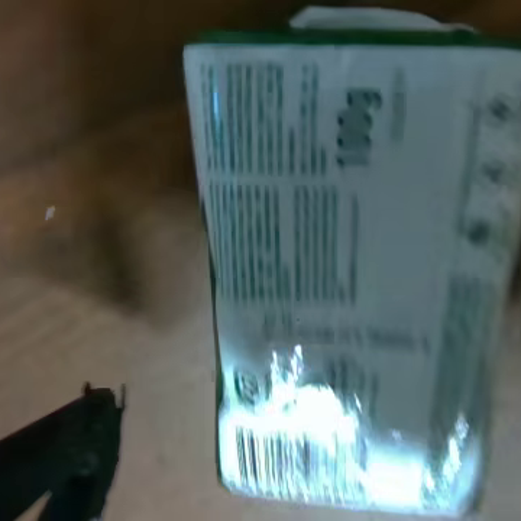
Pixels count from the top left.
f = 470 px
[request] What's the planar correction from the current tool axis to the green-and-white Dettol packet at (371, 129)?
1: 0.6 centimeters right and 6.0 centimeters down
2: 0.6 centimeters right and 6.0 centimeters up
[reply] 2
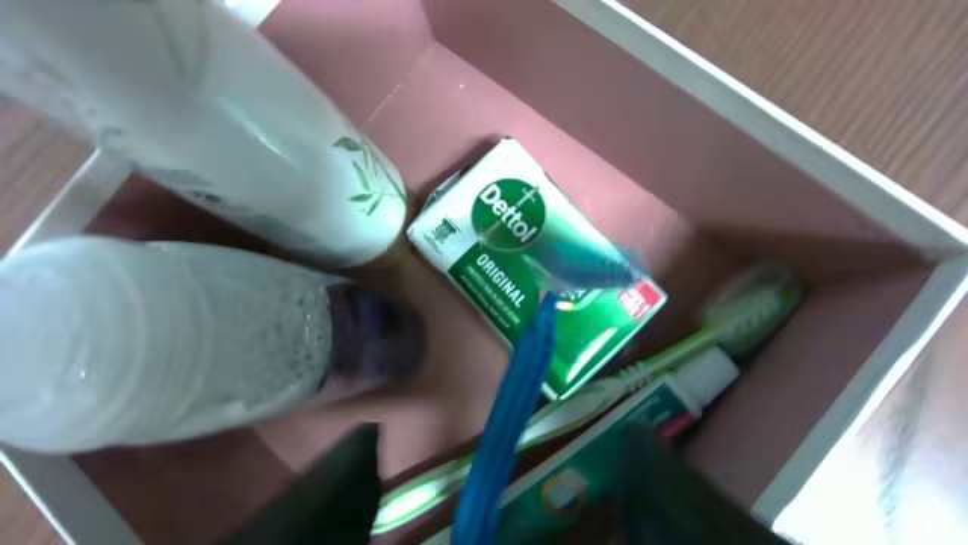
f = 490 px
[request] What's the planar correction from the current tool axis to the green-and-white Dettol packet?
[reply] 0.5 centimeters right and 1.2 centimeters up
